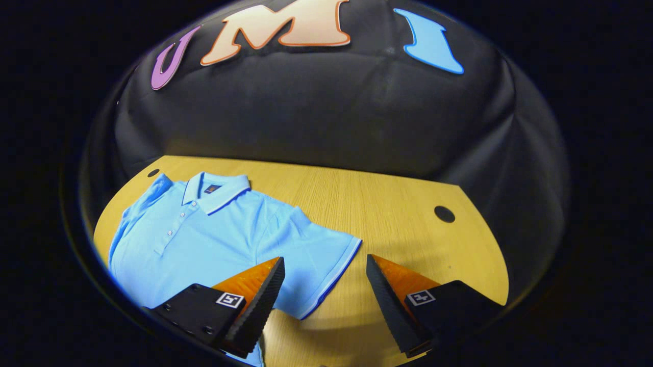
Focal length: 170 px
Pixel (259, 103) appears at a camera distance of 292 mm.
The camera sees pixel (447, 165) at a depth of 360 mm.
In this image, the depth of pixel (256, 129) is roughly 338 mm.
Between pixel (411, 123) and pixel (288, 276), the nearer to the camera turns out to be pixel (288, 276).
Pixel (245, 195) appears at a camera distance of 288 mm.
From the viewpoint of this photo, pixel (267, 127) is 334 mm away.
